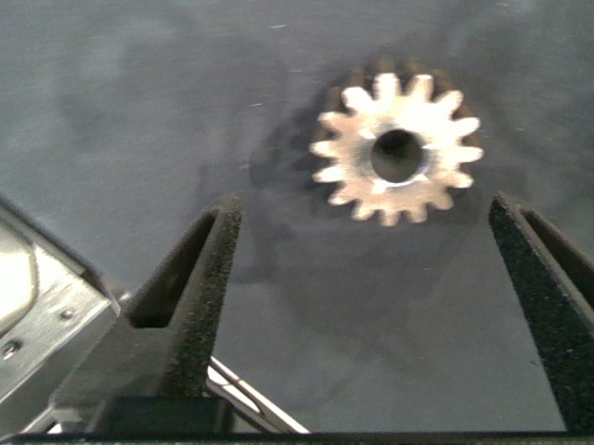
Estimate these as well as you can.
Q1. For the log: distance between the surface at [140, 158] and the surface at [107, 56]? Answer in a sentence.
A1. The distance separating the surface at [140, 158] and the surface at [107, 56] is roughly 0.032 m.

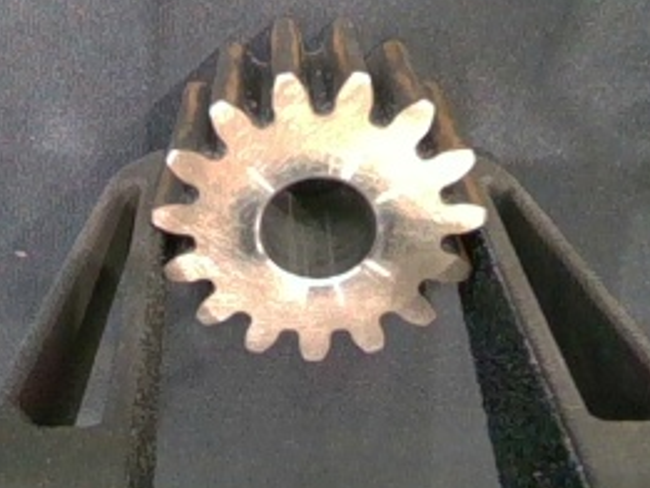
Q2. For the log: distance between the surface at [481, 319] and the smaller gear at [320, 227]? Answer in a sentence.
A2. The distance separating the surface at [481, 319] and the smaller gear at [320, 227] is roughly 0.024 m.

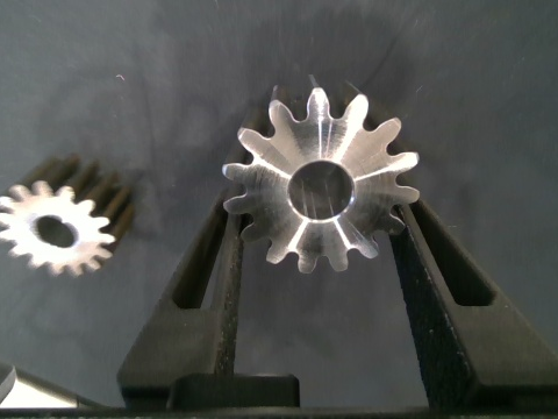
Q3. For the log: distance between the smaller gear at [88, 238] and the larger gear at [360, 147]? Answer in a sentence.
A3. The distance separating the smaller gear at [88, 238] and the larger gear at [360, 147] is roughly 0.106 m.

